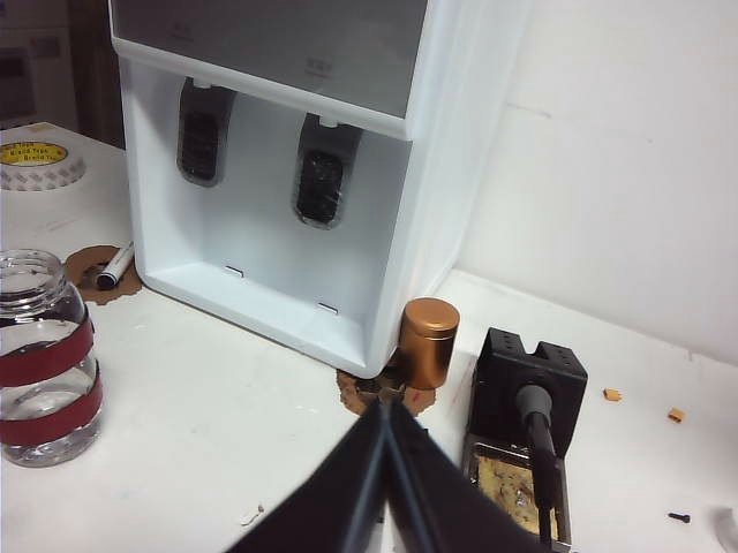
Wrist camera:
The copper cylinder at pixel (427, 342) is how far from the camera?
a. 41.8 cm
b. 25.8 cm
a
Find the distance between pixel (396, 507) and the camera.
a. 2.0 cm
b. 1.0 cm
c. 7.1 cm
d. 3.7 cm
c
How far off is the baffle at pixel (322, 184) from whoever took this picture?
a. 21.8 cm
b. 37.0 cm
b
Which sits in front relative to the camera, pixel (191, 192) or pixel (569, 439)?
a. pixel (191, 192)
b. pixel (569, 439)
b
